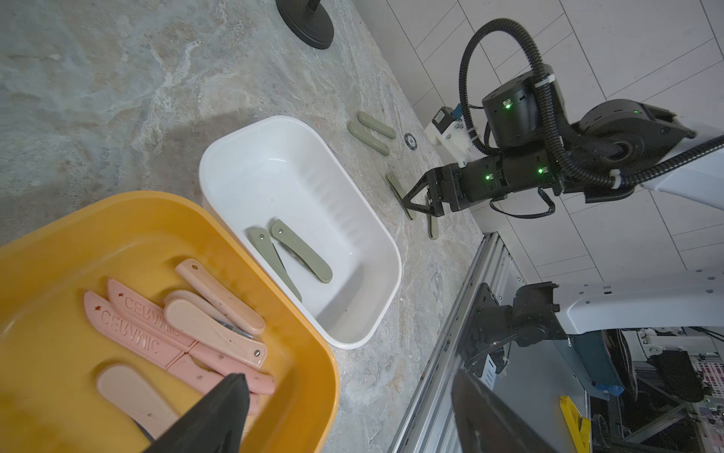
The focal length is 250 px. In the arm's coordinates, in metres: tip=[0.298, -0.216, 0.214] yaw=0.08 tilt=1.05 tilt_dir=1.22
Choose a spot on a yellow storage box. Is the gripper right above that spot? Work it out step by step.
Yellow storage box: pixel (313, 353)
Going straight down, the gripper lands at: (230, 369)
Offset right in the picture ≈ 0.063 m
Offset up in the picture ≈ 0.013 m
Picture right, in the arm's axes = (cos(yaw), sin(yaw)) = (cos(0.08), sin(0.08)) = (0.997, 0.080)
Picture up, in the arm's axes = (-sin(yaw), cos(yaw)) = (-0.080, 0.997)
Move = offset right * picture right + offset up * picture up = 0.063 * (0.997, 0.080) + 0.013 * (-0.080, 0.997) = (0.062, 0.018) m
New position = tip + move = (0.298, -0.216) + (0.062, 0.018) = (0.360, -0.198) m
Distance to move = sqrt(0.062^2 + 0.018^2) = 0.065 m
Lined up (within 0.02 m)? 0.065 >= 0.02, so no
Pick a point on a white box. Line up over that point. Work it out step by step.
White box: pixel (391, 251)
Going straight down, the gripper lands at: (230, 369)
Offset right in the picture ≈ 0.163 m
Offset up in the picture ≈ 0.131 m
Picture right, in the arm's axes = (cos(yaw), sin(yaw)) = (cos(0.08), sin(0.08)) = (0.997, 0.080)
Picture up, in the arm's axes = (-sin(yaw), cos(yaw)) = (-0.080, 0.997)
Move = offset right * picture right + offset up * picture up = 0.163 * (0.997, 0.080) + 0.131 * (-0.080, 0.997) = (0.152, 0.144) m
New position = tip + move = (0.298, -0.216) + (0.152, 0.144) = (0.450, -0.072) m
Distance to move = sqrt(0.152^2 + 0.144^2) = 0.209 m
Lined up before the move (within 0.02 m)? 0.209 >= 0.02, so no
